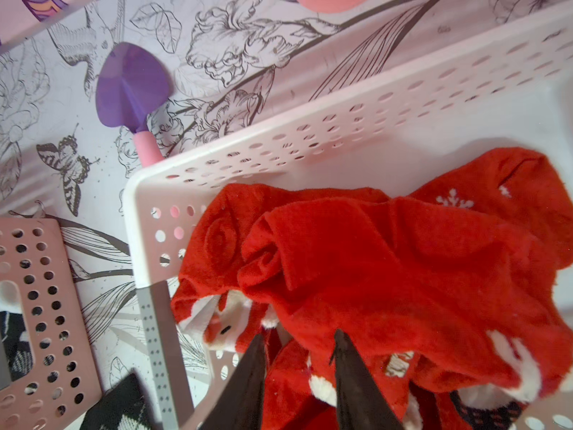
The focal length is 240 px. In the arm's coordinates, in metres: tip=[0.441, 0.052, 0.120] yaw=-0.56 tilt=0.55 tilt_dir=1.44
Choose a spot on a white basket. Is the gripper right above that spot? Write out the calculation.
White basket: at (531, 85)
Spot straight below the gripper: (310, 327)
Error right in the image ~ 0.131 m
Error up in the image ~ 0.130 m
Image right, in the arm's axes = (cos(yaw), sin(yaw)) = (cos(-0.56), sin(-0.56)) = (0.847, -0.531)
Image up, in the arm's axes = (-sin(yaw), cos(yaw)) = (0.531, 0.847)
Move = error right * image right + error up * image up = 0.131 * (0.847, -0.531) + 0.130 * (0.531, 0.847) = (0.180, 0.041) m
Goal = tip + move = (0.441, 0.052) + (0.180, 0.041) = (0.621, 0.093) m
Length of the move = sqrt(0.180**2 + 0.041**2) = 0.185 m
Lined up (within 0.02 m)? 0.185 >= 0.02, so no
